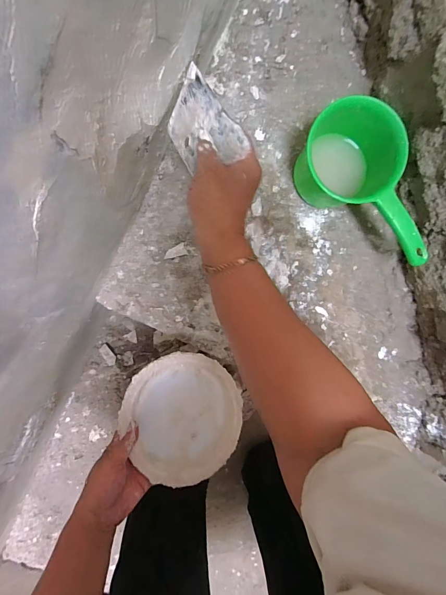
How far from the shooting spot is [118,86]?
0.922ft

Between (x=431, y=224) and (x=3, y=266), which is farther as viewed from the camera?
(x=431, y=224)

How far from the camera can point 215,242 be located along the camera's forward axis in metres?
0.283

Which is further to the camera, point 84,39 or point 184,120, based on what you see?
point 184,120

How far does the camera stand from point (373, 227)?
55.9 centimetres

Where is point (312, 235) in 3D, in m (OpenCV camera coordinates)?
(0.161, -0.112, 0.565)

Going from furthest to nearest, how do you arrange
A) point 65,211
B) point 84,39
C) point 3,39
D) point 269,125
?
point 269,125, point 65,211, point 84,39, point 3,39

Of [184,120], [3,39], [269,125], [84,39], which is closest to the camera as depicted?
[3,39]

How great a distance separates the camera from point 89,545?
1.120 feet

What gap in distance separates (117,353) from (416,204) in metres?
0.682

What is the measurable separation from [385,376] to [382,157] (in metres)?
0.386

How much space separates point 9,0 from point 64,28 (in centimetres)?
4.3

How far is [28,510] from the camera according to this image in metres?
0.781

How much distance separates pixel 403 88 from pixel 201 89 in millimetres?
320

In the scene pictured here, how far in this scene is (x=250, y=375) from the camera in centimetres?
30.2

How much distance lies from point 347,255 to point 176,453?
0.432 metres

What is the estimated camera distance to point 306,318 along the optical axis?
57.7 centimetres

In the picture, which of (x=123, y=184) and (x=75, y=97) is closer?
(x=75, y=97)

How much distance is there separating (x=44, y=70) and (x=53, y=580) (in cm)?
43.7

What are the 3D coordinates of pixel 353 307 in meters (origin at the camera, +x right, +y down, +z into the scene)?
(0.242, 0.019, 0.584)

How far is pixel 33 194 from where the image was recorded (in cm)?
21.7

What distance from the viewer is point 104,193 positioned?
322mm

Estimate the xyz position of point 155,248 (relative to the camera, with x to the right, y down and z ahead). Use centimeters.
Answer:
(-11.7, -8.5, 54.2)
